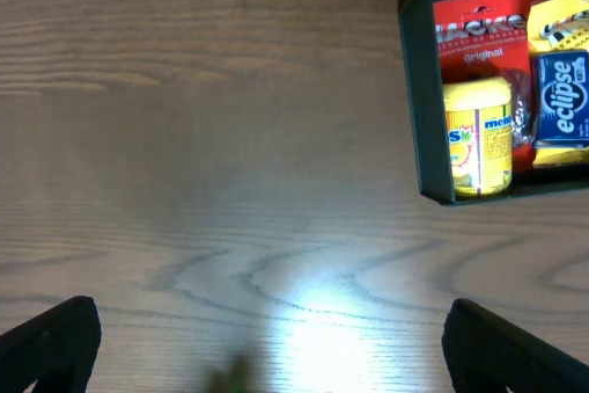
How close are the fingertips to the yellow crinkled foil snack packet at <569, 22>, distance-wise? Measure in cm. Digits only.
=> 38
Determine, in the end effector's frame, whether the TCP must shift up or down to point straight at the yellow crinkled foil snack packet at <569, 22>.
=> up
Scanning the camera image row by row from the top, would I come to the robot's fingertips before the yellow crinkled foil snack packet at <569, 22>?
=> no
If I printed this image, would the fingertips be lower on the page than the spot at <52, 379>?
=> no
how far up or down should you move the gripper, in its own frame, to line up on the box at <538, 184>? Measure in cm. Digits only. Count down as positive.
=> 7
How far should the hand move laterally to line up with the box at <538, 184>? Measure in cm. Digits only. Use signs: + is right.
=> 23
